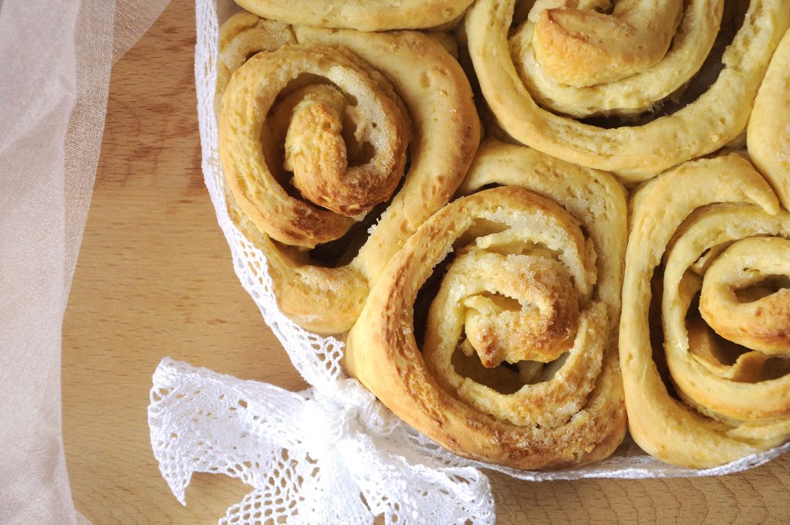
Judging by the image, how wide do you think the golden brown baked dough located at (506, 316) is? Reply in plain English.
It's about 8.0 centimeters across.

